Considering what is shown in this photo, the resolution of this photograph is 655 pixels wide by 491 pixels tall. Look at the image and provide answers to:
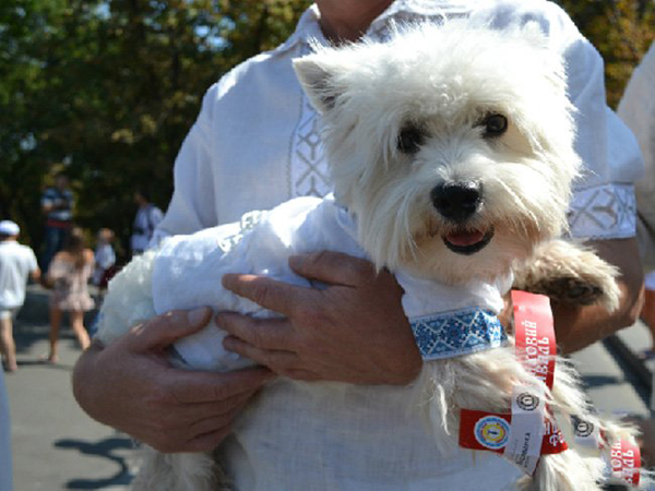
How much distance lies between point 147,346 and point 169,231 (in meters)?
0.58

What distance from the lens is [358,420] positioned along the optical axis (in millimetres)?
1887

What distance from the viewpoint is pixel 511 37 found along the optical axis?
1.79 metres

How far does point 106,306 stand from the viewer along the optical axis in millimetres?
2293

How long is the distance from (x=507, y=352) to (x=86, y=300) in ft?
33.3

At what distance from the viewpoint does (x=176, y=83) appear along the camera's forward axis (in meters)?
15.6

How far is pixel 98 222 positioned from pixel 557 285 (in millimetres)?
21335

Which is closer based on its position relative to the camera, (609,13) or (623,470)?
(623,470)

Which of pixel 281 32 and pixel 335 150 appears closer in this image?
pixel 335 150

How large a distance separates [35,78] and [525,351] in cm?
2276

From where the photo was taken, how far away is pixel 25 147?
25516mm

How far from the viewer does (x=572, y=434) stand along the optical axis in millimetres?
1874

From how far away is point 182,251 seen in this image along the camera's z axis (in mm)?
2160

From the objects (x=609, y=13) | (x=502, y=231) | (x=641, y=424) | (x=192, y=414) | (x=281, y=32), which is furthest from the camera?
(x=281, y=32)

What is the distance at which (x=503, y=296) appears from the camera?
1878 millimetres

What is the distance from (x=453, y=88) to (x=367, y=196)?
0.30 m

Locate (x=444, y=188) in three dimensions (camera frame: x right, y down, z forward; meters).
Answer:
(0.24, -0.12, 1.59)

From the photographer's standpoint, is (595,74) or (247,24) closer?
(595,74)

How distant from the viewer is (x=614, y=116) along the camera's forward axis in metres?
2.12

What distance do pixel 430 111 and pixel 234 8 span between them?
13.4 m

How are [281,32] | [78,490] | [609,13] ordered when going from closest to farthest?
[78,490], [609,13], [281,32]

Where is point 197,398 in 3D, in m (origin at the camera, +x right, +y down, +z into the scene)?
(-0.33, 0.39, 1.97)

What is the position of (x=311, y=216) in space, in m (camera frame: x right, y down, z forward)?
(-0.04, -0.07, 2.00)
